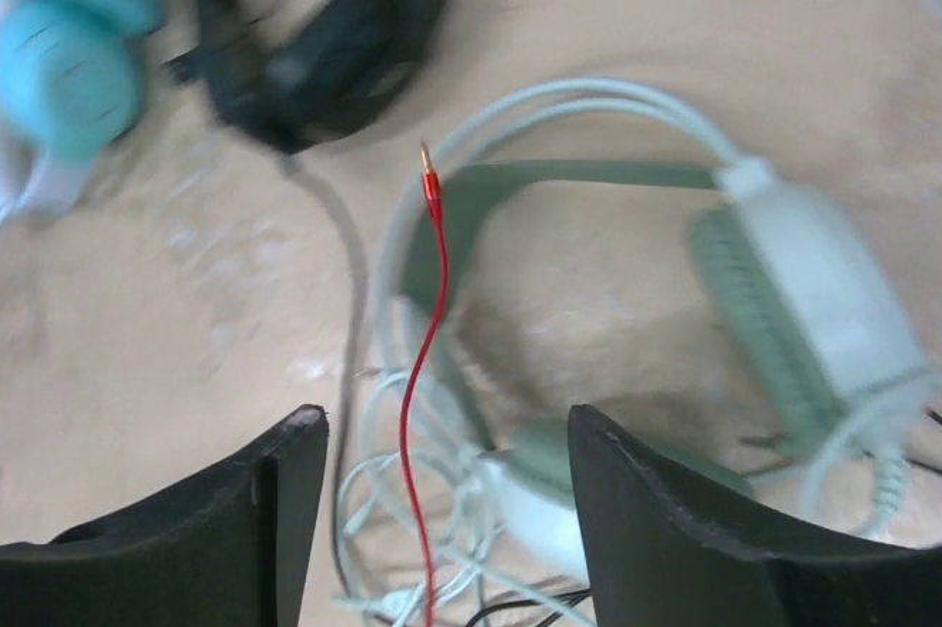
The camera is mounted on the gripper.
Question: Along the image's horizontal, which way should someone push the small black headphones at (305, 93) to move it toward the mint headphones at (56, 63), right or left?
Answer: left

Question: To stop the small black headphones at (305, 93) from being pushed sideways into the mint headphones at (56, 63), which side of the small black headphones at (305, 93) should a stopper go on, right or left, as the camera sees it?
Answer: left

